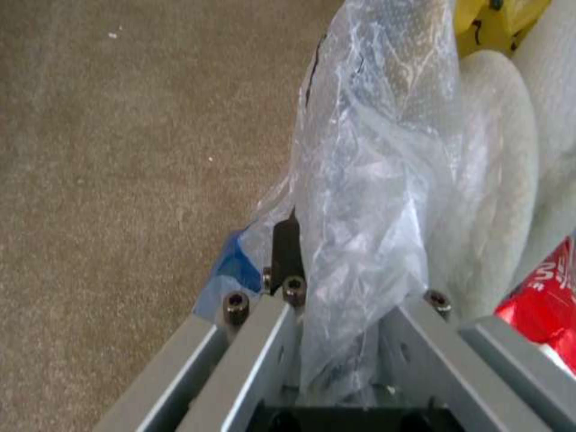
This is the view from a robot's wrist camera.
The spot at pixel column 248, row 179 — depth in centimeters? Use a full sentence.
The spot at pixel column 248, row 179 has a depth from the camera of 42.0 centimeters.
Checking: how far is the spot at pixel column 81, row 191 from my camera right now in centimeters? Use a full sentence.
The spot at pixel column 81, row 191 is at a depth of 35.3 centimeters.
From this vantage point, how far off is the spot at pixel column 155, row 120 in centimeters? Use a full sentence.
The spot at pixel column 155, row 120 lies at roughly 42.1 centimeters from the camera.
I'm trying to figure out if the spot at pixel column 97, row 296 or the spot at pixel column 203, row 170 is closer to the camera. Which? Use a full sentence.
In the depth comparison of the spot at pixel column 97, row 296 and the spot at pixel column 203, row 170, the closer one is the spot at pixel column 97, row 296.
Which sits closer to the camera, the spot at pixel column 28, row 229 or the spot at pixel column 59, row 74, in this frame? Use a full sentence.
Measured from the camera, the closer of the spot at pixel column 28, row 229 and the spot at pixel column 59, row 74 is the spot at pixel column 28, row 229.
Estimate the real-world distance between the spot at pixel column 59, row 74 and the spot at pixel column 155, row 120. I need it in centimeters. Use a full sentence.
The distance of the spot at pixel column 59, row 74 from the spot at pixel column 155, row 120 is about 14.4 centimeters.
